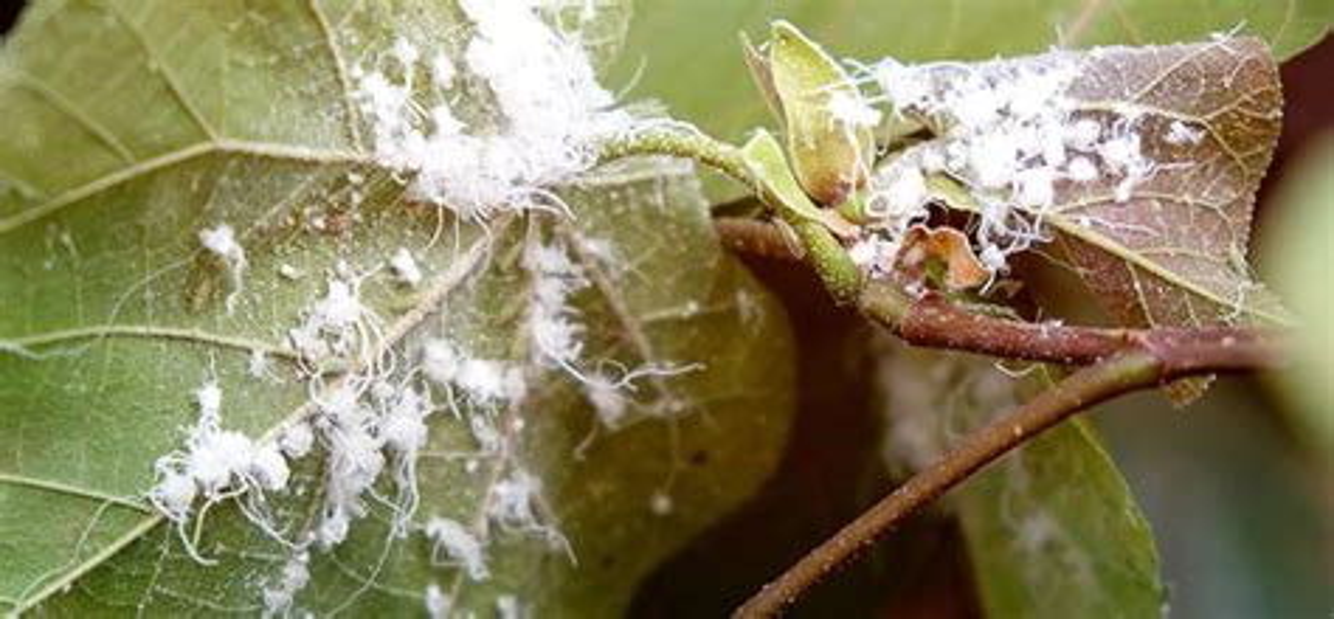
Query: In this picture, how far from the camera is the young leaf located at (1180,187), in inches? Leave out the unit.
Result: 8.4
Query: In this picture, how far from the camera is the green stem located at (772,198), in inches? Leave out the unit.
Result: 8.1
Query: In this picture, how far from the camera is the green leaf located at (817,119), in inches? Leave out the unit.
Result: 8.1
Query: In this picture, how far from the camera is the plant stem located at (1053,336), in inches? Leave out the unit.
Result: 7.8
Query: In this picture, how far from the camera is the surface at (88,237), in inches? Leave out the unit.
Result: 8.2
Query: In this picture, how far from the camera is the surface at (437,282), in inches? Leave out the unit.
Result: 8.6
